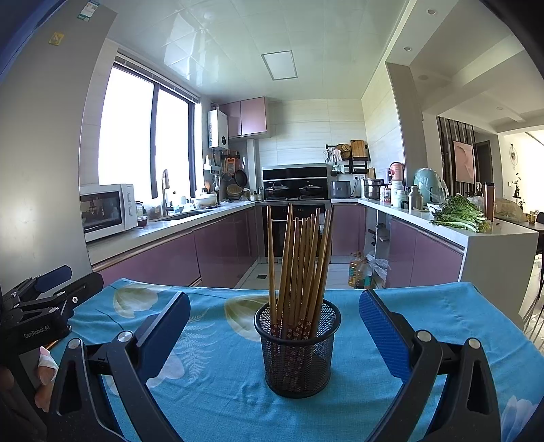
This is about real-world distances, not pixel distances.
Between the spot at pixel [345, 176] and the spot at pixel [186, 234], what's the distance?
Roughly 2296 mm in a straight line.

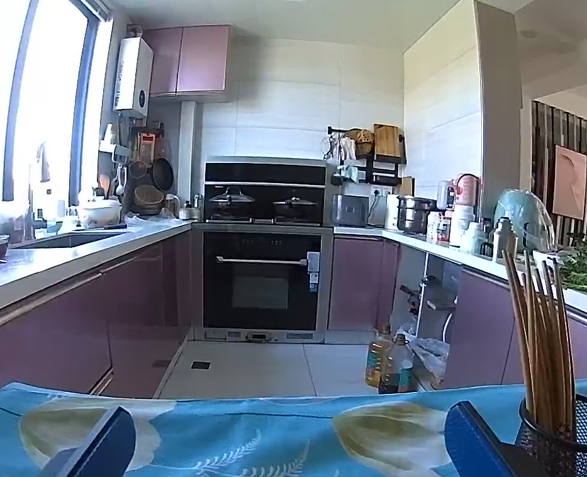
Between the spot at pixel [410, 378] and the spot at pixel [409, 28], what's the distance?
Roughly 2320 mm in a straight line.

